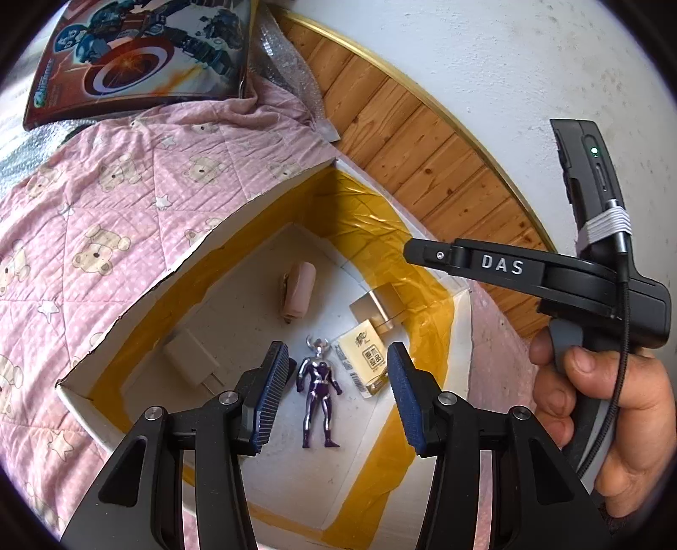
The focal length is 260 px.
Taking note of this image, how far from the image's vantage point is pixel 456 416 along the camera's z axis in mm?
65

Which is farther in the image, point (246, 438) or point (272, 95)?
point (272, 95)

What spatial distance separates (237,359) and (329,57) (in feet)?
1.98

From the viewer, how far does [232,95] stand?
0.37m

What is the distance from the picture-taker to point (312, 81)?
1.476 ft

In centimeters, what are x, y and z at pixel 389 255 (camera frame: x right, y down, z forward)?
(6.7, -3.1, 31.5)

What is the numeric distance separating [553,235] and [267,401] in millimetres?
680

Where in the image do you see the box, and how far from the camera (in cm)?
(460, 321), 26.5 cm

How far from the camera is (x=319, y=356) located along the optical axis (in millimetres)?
265

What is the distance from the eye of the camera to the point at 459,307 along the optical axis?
285 mm

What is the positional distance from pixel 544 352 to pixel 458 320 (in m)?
0.17

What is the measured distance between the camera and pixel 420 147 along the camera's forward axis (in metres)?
0.49

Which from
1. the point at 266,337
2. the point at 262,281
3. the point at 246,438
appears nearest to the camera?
the point at 246,438

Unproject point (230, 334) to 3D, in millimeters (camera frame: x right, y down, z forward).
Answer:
(-99, 51, 230)

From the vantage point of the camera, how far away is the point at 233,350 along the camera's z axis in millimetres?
225

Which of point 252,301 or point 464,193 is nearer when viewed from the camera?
point 252,301

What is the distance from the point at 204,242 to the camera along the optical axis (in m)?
0.14

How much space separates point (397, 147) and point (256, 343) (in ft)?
1.61
